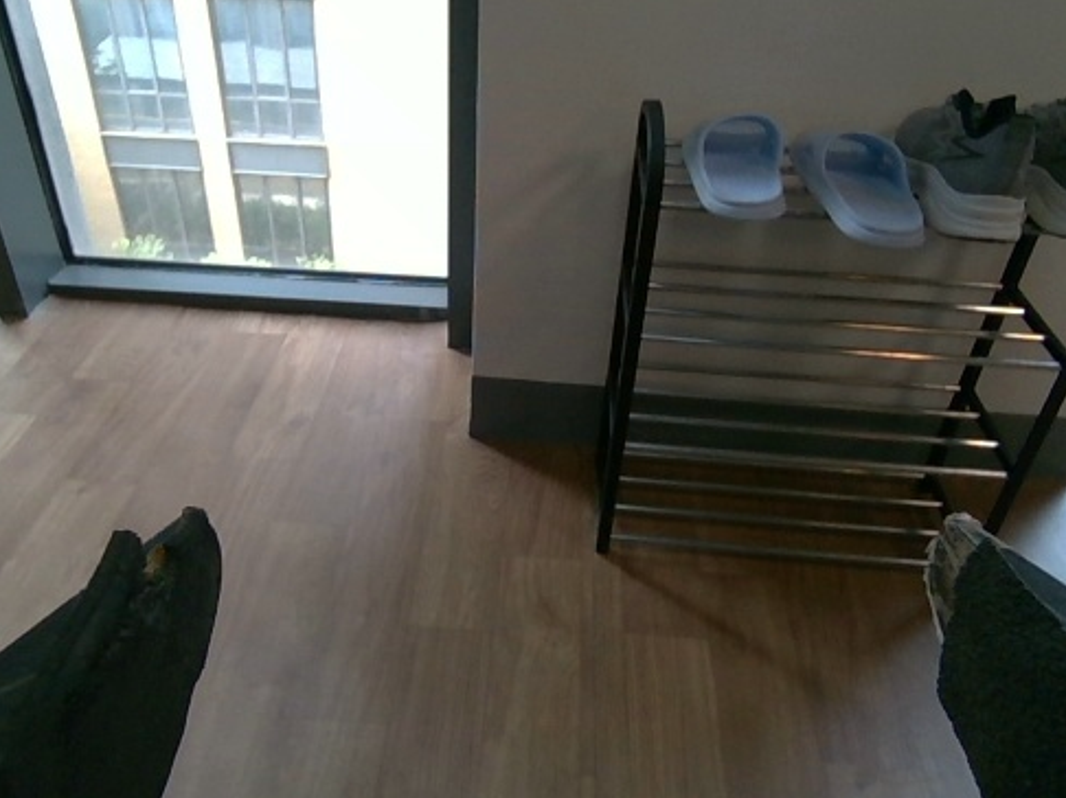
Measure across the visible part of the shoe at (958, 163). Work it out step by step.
Physical span ≈ 11.9 cm
Edges: (906, 157), (1024, 171)
Span in pixels = √((1024 − 906)² + (171 − 157)²) = 119 px
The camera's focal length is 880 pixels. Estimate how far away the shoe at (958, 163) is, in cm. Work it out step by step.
Depth = focal length × physical span / span in pixels = 880 × 11.9 / 119 = 88.0 cm
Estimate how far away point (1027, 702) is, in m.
0.08
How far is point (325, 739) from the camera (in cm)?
87.9
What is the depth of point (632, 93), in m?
0.99
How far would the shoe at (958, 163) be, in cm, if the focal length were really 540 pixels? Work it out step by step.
Depth = focal length × physical span / span in pixels = 540 × 11.9 / 119 = 54.0 cm
